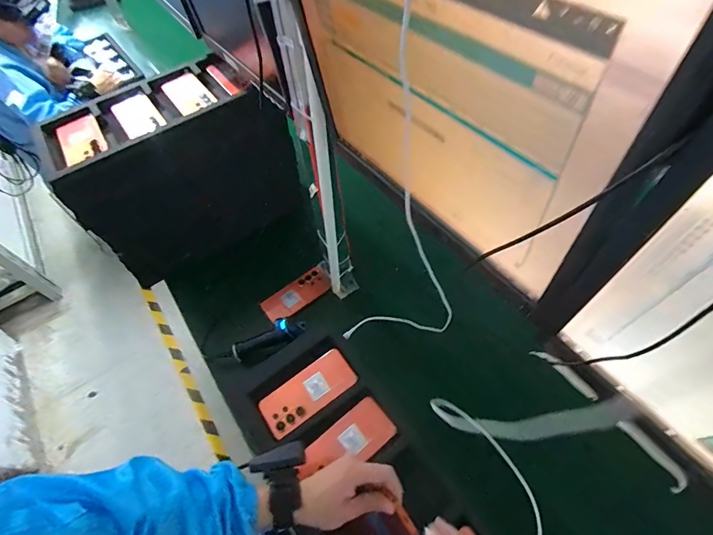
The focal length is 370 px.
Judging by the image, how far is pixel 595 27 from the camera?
0.551ft

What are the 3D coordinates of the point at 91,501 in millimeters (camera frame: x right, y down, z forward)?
(-243, 214, 336)

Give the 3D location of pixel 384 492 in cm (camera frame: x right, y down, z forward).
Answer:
(3.3, 26.8, 43.7)

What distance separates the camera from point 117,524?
0.33 m

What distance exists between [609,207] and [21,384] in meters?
1.99

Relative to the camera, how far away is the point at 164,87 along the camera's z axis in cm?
81.1

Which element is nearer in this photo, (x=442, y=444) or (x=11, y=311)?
(x=442, y=444)

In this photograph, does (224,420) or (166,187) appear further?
(224,420)

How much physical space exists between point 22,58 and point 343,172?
146.4 centimetres

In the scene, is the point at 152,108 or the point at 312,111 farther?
the point at 152,108

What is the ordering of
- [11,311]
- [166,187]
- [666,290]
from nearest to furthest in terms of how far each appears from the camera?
[666,290]
[166,187]
[11,311]

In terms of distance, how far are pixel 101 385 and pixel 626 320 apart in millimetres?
1827

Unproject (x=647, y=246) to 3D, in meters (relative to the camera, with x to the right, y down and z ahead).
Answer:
(0.172, -0.012, 0.217)

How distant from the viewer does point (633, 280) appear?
0.786ft

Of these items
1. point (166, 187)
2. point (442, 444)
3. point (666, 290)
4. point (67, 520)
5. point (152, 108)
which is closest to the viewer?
point (666, 290)

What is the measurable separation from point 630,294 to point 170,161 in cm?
81.1

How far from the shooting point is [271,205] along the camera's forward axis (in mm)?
963

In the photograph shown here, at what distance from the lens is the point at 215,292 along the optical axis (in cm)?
99.8

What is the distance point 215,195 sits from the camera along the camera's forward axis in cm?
87.2

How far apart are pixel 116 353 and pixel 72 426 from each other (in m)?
0.32

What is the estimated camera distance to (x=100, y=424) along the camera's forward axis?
1.41 m

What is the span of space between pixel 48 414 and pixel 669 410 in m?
1.88

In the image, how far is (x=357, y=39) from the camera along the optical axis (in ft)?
1.25
